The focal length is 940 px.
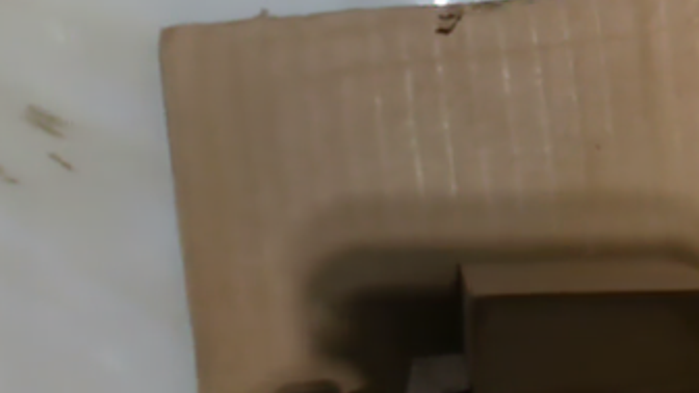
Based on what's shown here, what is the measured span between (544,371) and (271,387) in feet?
0.281

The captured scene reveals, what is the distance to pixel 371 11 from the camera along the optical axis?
8.86 inches

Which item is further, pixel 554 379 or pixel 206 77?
pixel 206 77

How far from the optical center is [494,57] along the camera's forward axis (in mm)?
224

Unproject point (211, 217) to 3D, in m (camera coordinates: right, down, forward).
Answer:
(-0.033, 0.005, 0.227)

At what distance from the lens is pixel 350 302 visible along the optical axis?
226 mm

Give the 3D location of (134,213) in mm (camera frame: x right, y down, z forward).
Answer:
(-52, 4, 235)

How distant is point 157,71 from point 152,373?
74 mm

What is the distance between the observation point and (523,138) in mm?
225

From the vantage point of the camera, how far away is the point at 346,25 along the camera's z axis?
0.736ft

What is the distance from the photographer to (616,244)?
8.87 inches

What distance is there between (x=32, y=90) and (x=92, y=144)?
0.020 metres

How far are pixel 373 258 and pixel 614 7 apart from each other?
85 millimetres

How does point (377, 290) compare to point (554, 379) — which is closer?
point (554, 379)

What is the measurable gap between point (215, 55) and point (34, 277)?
0.231 feet

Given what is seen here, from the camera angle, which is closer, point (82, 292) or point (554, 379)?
point (554, 379)

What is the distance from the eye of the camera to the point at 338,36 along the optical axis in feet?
0.736

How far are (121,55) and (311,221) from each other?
0.062 m

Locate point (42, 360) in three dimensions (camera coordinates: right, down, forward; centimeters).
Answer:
(-7.4, 4.0, 23.8)

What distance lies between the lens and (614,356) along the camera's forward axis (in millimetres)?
159

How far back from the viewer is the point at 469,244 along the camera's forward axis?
0.740 feet
